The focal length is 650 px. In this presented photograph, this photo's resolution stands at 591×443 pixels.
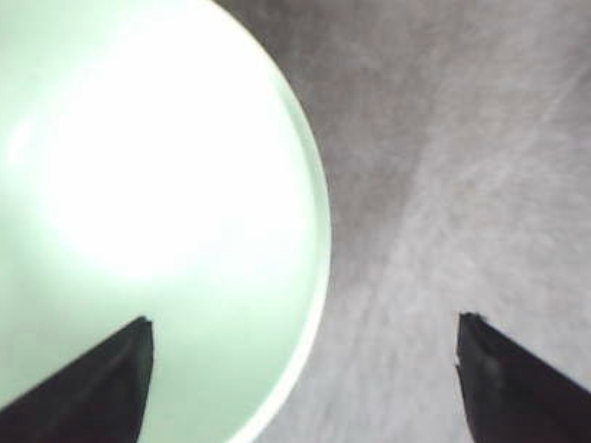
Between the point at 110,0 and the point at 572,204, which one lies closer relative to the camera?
the point at 110,0

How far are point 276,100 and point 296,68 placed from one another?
0.052 meters

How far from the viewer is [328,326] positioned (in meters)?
0.210

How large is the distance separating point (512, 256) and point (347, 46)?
0.081 metres

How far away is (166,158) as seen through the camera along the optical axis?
0.698 feet

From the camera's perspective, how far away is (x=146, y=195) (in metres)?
0.217

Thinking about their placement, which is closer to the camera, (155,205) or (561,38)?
(561,38)

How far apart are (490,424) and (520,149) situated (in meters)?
0.107

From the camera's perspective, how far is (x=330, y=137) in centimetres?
20.3

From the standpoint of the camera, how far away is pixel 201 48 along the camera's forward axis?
0.588ft

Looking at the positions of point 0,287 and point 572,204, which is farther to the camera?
point 0,287

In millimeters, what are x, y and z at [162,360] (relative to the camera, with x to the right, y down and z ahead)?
(-43, 45, 216)

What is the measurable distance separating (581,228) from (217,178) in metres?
0.112

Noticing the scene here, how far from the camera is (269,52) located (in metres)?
0.203

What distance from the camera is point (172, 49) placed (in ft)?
0.613

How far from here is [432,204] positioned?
19.9 cm

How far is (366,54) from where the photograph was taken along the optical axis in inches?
7.78

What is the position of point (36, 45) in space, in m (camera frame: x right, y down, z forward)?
(-0.076, -0.052, 0.192)

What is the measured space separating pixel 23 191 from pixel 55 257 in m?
0.025

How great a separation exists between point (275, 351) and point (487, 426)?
75mm

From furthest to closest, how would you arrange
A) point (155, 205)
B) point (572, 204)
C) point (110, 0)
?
1. point (155, 205)
2. point (572, 204)
3. point (110, 0)

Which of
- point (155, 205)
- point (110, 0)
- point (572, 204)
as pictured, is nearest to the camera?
point (110, 0)

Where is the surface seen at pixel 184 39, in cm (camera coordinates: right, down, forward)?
(-3.1, -5.0, 17.8)
